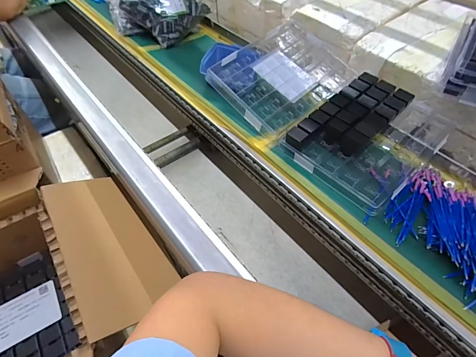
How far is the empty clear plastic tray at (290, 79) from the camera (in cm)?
52.7
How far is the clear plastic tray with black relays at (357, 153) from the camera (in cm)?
45.6
